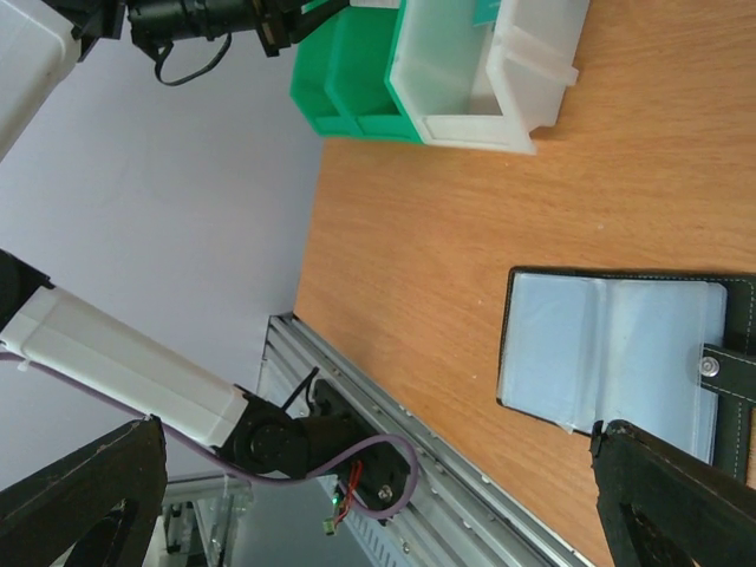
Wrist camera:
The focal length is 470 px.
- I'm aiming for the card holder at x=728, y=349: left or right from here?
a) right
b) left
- a
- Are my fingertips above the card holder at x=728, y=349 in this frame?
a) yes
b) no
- b
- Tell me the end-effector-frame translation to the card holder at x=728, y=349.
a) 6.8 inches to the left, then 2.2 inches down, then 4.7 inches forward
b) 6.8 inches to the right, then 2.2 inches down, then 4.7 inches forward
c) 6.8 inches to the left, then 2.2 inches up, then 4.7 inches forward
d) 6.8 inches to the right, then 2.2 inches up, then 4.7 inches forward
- b
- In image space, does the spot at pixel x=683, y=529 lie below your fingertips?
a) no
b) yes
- b
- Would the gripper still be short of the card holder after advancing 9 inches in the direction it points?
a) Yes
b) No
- b
